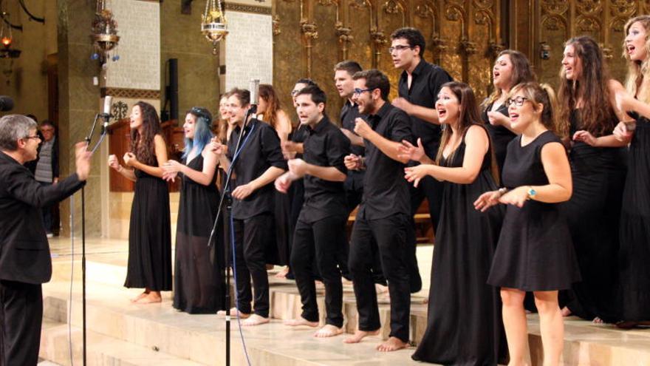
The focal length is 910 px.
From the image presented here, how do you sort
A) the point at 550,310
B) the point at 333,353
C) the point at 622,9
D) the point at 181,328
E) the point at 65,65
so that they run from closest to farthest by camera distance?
the point at 550,310
the point at 333,353
the point at 181,328
the point at 65,65
the point at 622,9

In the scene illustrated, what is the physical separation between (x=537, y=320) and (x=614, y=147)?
990mm

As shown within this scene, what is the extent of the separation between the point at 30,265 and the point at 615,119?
313 centimetres

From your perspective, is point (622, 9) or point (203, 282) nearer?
point (203, 282)

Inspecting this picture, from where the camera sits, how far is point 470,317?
14.7 ft

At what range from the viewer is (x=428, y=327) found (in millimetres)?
4613

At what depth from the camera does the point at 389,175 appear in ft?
16.1

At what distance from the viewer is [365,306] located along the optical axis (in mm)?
5164

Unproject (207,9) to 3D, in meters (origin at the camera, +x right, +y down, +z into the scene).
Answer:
(-1.35, -1.98, 10.45)

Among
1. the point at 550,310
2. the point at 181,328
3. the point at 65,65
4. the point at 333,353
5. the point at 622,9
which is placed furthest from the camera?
the point at 622,9

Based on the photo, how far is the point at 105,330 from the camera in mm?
6824

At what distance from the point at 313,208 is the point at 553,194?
6.17ft

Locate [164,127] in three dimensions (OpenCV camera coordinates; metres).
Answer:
(-1.91, -0.66, 10.85)

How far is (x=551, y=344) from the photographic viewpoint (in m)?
3.93

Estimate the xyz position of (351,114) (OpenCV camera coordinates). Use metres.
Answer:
(0.17, -0.44, 5.87)

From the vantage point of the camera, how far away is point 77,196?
1106 centimetres

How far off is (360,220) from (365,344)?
2.33 ft

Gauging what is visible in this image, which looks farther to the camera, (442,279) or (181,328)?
(181,328)

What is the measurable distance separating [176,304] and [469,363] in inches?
114

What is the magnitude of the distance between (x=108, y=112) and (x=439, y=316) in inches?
86.2

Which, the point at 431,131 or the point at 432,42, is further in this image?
the point at 432,42

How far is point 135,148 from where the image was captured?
6934mm

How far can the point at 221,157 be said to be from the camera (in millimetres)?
6008
